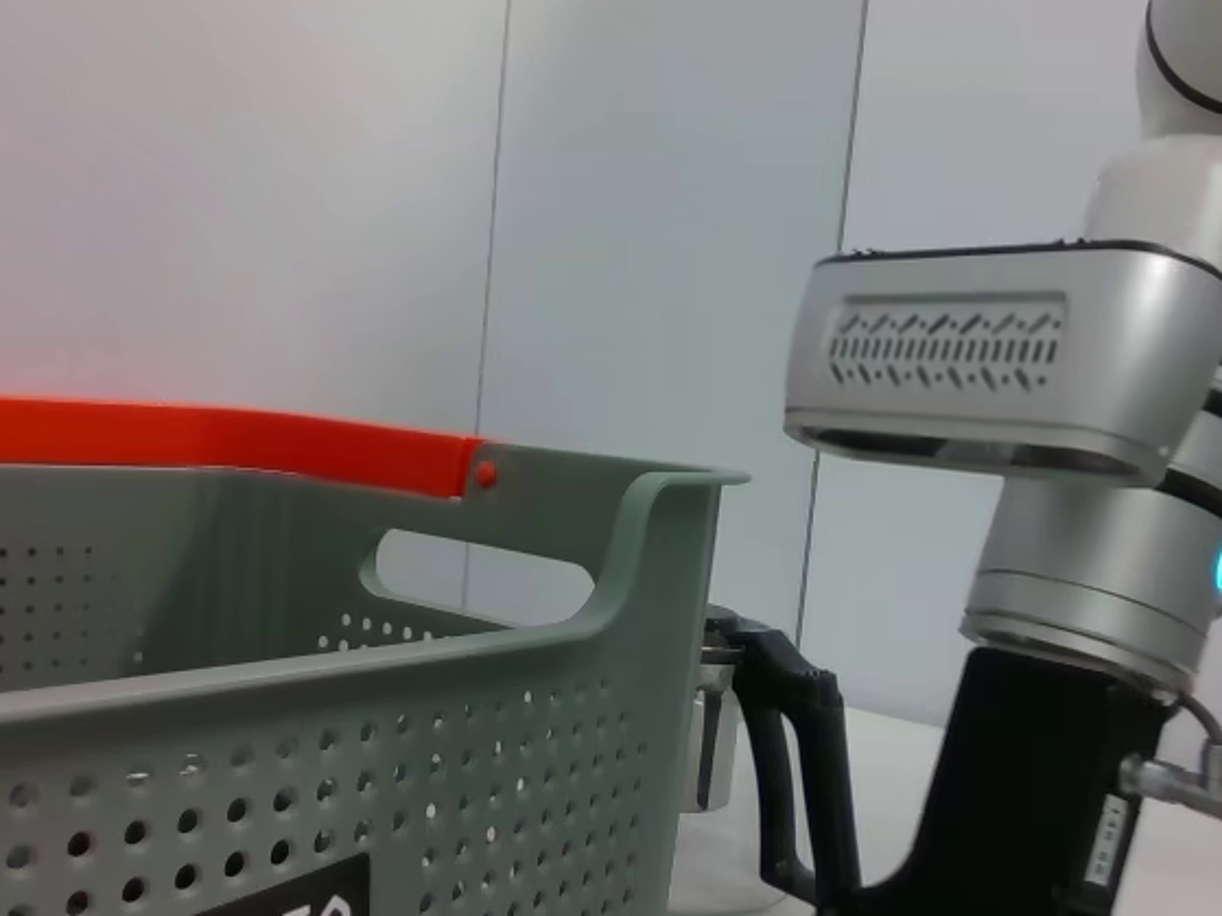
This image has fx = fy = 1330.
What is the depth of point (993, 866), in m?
0.335
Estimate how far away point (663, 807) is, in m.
0.369
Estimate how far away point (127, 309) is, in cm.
50.8
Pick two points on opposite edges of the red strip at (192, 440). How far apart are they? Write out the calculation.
Real span ~ 2.3 cm
Edges: (191, 467), (195, 408)
Span in pixels = sqrt((195 - 191)**2 + (467 - 408)**2) = 59 px
